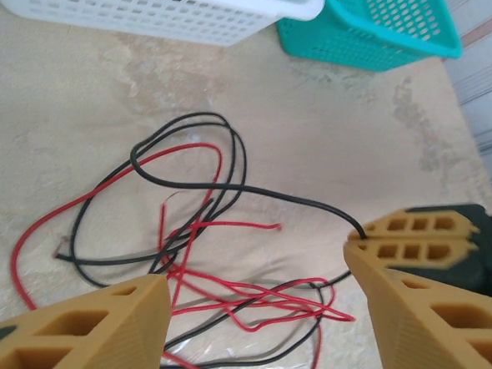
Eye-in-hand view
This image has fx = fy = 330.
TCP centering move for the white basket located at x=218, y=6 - left 3.3 centimeters, then up 7.3 centimeters
